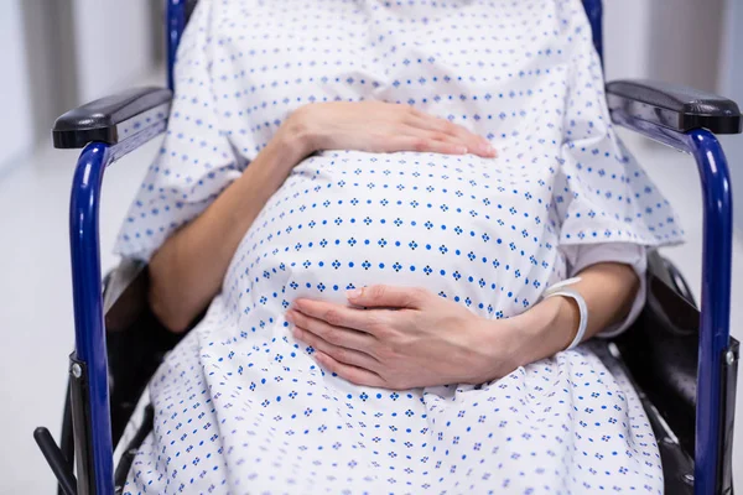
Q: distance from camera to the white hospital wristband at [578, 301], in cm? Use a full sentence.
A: The distance between the lens and the white hospital wristband at [578, 301] is 117.7 cm.
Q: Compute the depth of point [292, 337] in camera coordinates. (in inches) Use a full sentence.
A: The camera sees point [292, 337] at a depth of 44.6 in.
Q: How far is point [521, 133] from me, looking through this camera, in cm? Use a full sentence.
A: Point [521, 133] is at a depth of 125.7 cm.
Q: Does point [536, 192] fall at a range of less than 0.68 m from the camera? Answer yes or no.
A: no
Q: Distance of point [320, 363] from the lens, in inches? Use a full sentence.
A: From the viewpoint of this photo, point [320, 363] is 44.0 in away.
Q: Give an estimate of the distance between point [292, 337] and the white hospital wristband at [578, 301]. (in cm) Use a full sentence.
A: The distance from point [292, 337] to the white hospital wristband at [578, 301] is 25.2 cm.
